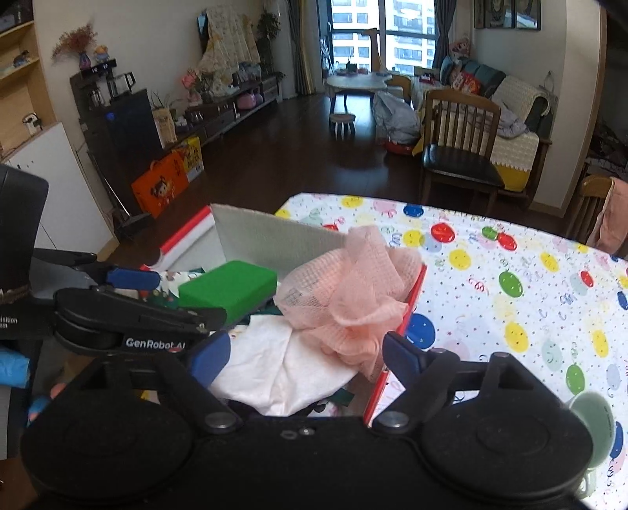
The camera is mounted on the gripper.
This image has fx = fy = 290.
Looking through the camera, the spot at pixel (104, 245) is about 1.64 meters away.
Along the camera's viewing axis, the spot at pixel (451, 108) is 1.34 meters out.
The spot at pixel (291, 57) lies at roughly 3.66 meters from the camera.
The camera depth at the spot at pixel (315, 111) is 3.37 meters.
The picture puts the spot at pixel (432, 46) at a depth of 3.22 meters.
The spot at pixel (326, 60) lies at roughly 3.93 meters from the camera.
From the viewpoint of this photo, the spot at pixel (103, 107) is 1.37 meters away.
